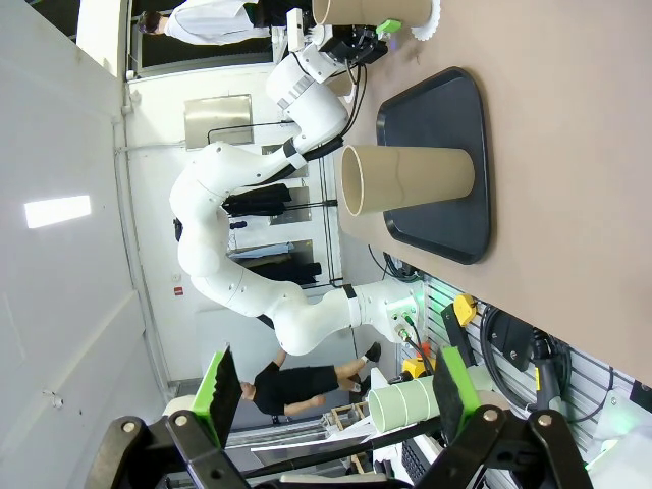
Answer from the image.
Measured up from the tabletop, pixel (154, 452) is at 328 millimeters.
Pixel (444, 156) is 44 millimeters above the tabletop.
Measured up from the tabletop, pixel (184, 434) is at 316 millimeters.
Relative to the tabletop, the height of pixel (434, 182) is 67 millimeters.
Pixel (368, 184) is 155 millimeters above the tabletop.
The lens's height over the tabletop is 289 millimeters.
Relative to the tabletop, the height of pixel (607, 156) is 0 millimeters.
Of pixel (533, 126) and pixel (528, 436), pixel (528, 436) is higher.
